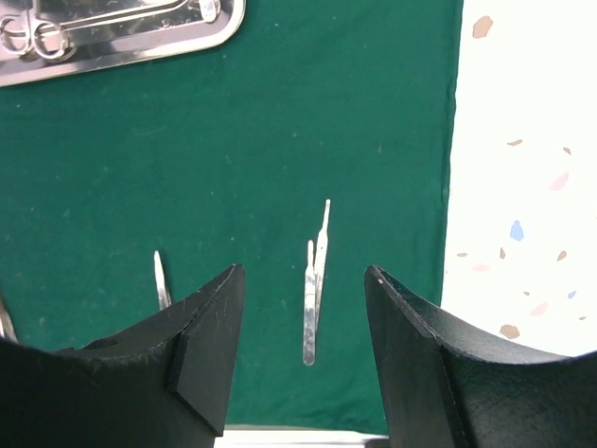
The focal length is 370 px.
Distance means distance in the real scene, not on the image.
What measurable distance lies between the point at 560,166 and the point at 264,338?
1.002 ft

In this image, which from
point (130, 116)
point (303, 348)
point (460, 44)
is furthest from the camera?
point (303, 348)

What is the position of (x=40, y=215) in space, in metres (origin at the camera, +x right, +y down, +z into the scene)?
(-0.232, -0.008, 0.337)

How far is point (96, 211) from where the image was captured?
33.4 centimetres

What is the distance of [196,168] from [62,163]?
0.383 ft

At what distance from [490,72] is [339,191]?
15.4 centimetres

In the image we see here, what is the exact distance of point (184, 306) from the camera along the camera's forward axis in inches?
3.99

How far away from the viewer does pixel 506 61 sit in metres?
0.293

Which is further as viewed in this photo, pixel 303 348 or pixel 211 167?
pixel 303 348

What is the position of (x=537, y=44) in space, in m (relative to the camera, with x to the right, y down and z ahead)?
(0.189, -0.142, 0.289)

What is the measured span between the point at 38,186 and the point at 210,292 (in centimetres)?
30.3

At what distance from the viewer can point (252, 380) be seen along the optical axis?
1.204 ft

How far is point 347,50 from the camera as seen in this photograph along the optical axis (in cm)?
29.5

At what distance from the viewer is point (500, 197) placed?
0.318m

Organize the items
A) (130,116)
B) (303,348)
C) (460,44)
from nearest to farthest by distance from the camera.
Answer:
1. (460,44)
2. (130,116)
3. (303,348)

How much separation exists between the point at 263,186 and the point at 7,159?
22.4 centimetres

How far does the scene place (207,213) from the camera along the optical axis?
1.084 ft

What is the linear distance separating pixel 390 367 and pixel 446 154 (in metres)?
0.248

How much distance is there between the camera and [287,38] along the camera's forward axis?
0.967 ft

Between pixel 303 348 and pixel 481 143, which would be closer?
pixel 481 143

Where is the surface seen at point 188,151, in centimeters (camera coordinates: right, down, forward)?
(-9.3, -6.2, 31.8)

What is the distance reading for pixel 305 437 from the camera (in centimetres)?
38.4
